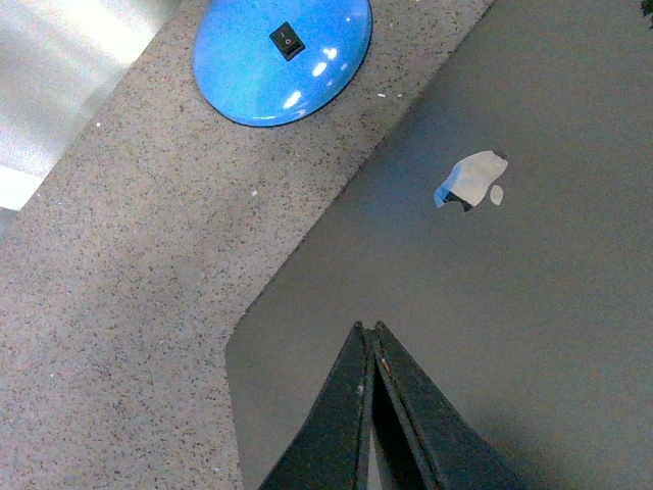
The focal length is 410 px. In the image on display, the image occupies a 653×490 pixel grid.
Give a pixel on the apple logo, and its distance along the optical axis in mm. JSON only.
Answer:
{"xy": [469, 183], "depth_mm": 235}

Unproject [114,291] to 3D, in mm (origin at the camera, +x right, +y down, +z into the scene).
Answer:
(-157, 30, 301)

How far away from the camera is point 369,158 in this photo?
26.2cm

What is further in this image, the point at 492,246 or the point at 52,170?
the point at 52,170

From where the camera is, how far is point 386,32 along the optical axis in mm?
281

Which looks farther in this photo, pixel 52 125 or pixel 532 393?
pixel 52 125

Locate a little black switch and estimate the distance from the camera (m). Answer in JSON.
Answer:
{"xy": [288, 42], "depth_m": 0.261}

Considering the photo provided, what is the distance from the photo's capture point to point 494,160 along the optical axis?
23.3 cm

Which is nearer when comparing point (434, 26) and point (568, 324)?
point (568, 324)

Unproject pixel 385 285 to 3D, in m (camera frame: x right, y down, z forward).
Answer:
(0.034, 0.020, 0.237)

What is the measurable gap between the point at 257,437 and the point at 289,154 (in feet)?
0.60

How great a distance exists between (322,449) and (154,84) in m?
0.35

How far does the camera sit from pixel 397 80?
0.886 feet

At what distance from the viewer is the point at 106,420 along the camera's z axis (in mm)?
278

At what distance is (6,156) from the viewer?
31.6 centimetres

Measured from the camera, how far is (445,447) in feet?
0.20

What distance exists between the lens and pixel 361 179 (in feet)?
0.85

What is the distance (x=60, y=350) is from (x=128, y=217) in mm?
111

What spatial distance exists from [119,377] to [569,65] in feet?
1.14

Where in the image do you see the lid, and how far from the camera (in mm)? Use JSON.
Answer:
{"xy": [245, 66], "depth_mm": 282}
